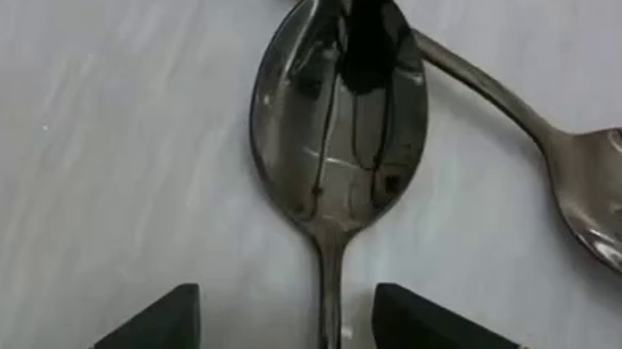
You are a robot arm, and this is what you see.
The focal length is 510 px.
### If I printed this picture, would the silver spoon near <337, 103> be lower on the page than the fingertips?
no

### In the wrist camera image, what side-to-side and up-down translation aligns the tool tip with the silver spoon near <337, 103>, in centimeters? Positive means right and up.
1.1, 4.0

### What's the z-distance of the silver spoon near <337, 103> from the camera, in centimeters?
10.9

